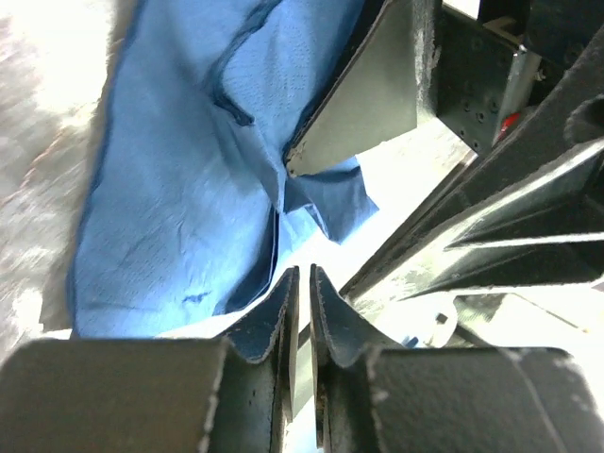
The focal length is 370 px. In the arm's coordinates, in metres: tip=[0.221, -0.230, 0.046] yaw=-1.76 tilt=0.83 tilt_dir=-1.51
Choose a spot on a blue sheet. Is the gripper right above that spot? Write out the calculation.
Blue sheet: pixel (195, 212)
Going straight down, the gripper lands at: (240, 230)
Gap right in the image: about -0.019 m
Gap up in the image: about 0.022 m
Image right, in the arm's axes = (cos(yaw), sin(yaw)) = (cos(-1.76), sin(-1.76)) = (-0.188, -0.982)
Image up, in the arm's axes = (-sin(yaw), cos(yaw)) = (0.982, -0.188)
Move = gap right * image right + gap up * image up = -0.019 * (-0.188, -0.982) + 0.022 * (0.982, -0.188) = (0.025, 0.015) m
Target = tip + move = (0.221, -0.230) + (0.025, 0.015) = (0.246, -0.215) m
Length of the move = sqrt(0.025^2 + 0.015^2) = 0.029 m
Lined up (within 0.02 m)? 0.029 >= 0.02, so no
